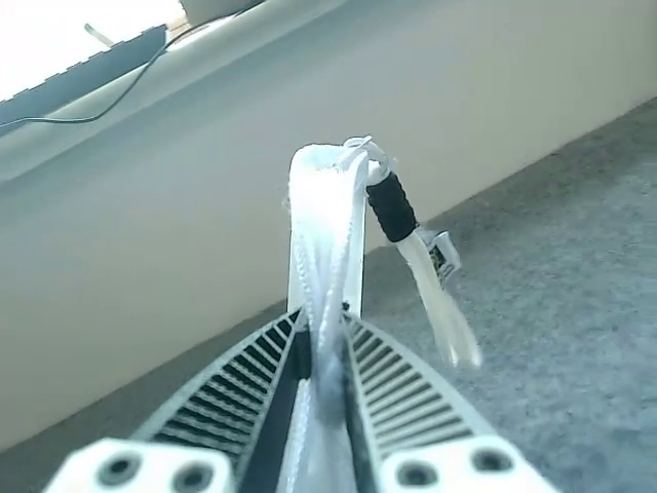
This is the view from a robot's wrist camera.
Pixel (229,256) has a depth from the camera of 48.0 cm.
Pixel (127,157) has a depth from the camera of 42.8 cm.
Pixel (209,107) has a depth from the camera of 42.8 cm.
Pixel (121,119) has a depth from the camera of 40.0 cm.
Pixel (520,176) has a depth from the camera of 51.4 cm.
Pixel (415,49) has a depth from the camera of 45.3 cm.
